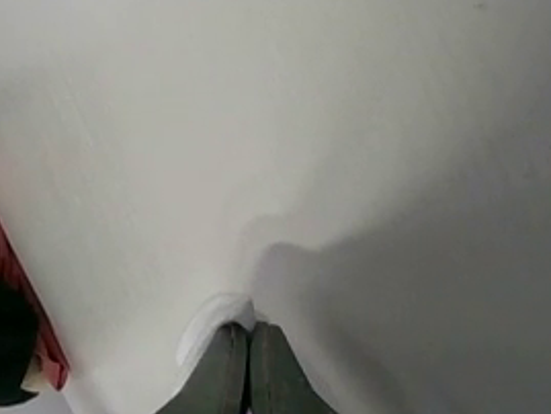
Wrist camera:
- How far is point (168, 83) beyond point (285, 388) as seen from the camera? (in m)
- 0.055 metres
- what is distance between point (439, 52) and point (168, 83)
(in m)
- 0.081 metres
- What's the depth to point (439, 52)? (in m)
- 0.091 metres
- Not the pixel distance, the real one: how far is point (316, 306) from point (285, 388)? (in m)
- 0.036 metres
